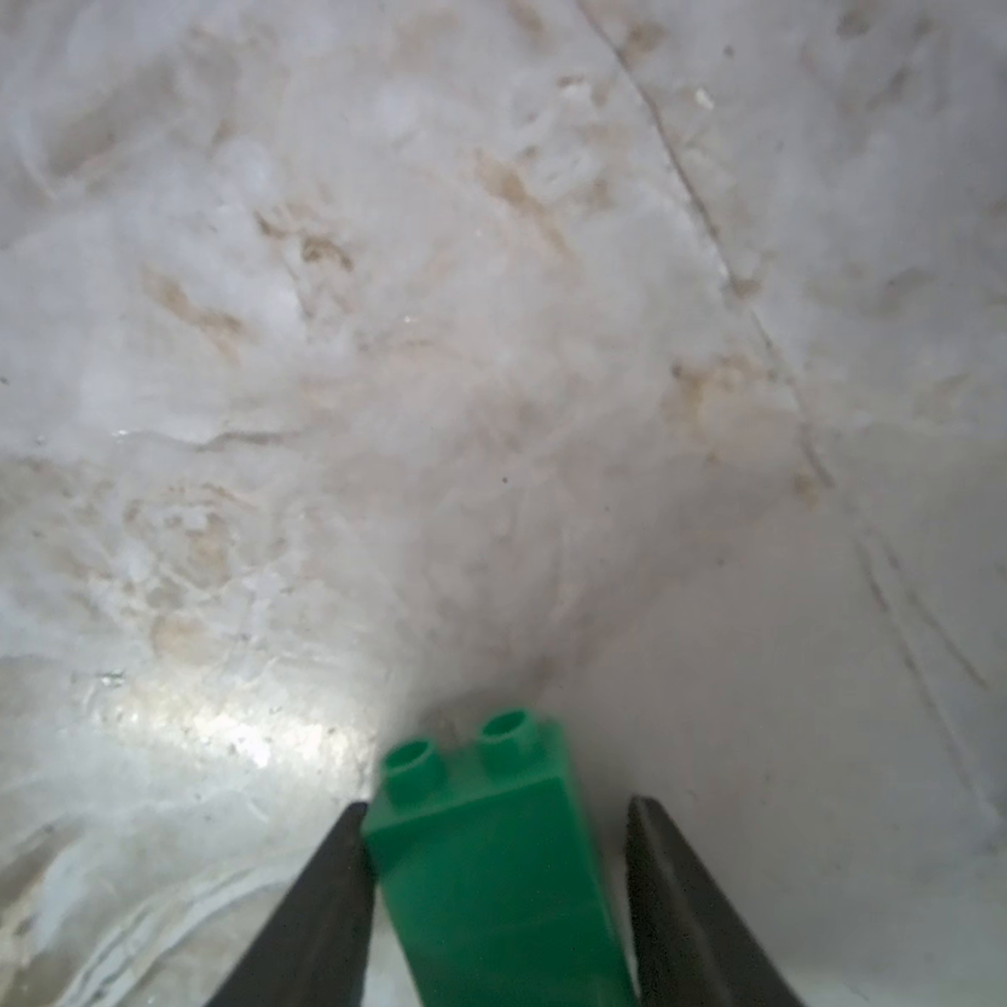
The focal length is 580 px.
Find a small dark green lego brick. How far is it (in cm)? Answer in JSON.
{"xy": [485, 847], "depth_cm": 8.3}
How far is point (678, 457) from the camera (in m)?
0.09
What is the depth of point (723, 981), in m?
0.06
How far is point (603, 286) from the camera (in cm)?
8.8
